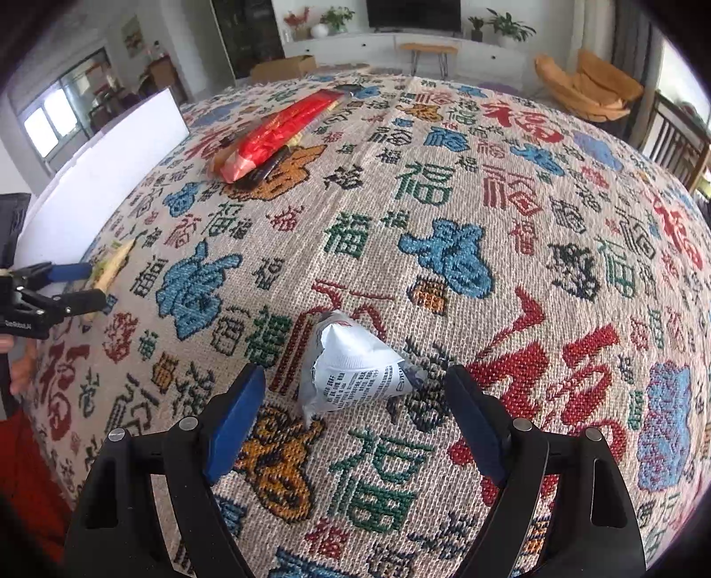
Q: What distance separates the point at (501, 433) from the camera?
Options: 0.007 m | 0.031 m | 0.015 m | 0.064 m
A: 0.064 m
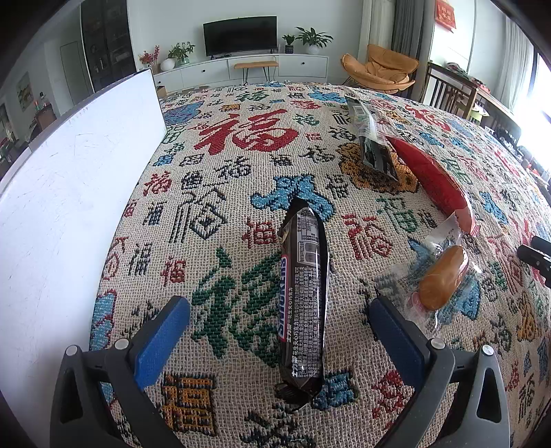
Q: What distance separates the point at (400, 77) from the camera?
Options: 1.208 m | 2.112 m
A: 1.208 m
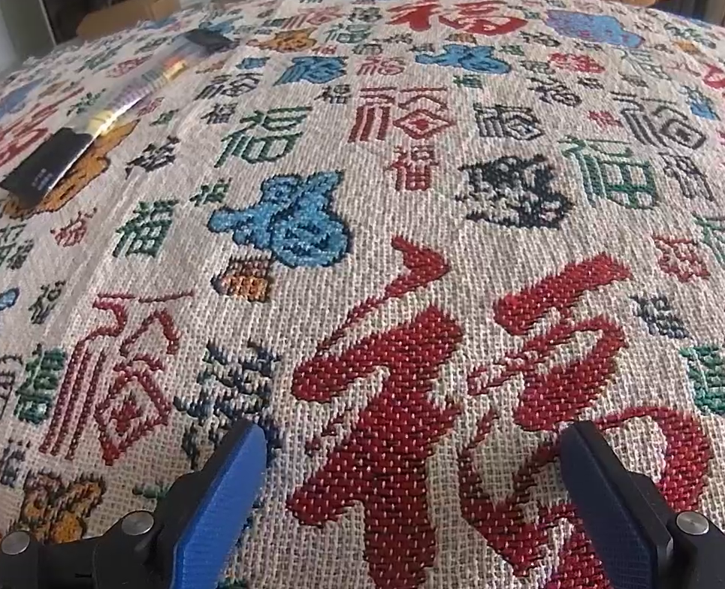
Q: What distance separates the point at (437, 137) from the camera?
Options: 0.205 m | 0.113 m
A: 0.205 m
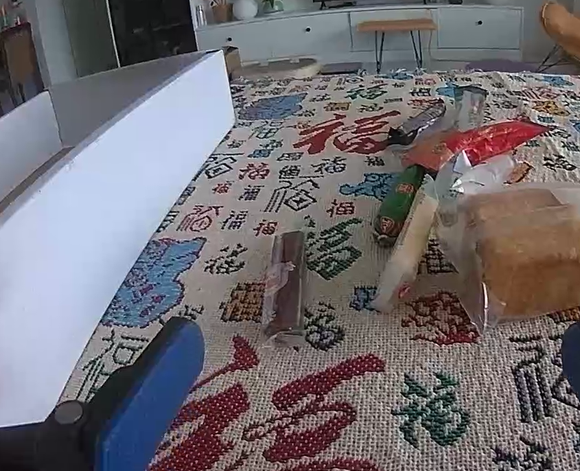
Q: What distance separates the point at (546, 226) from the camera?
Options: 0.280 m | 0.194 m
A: 0.194 m
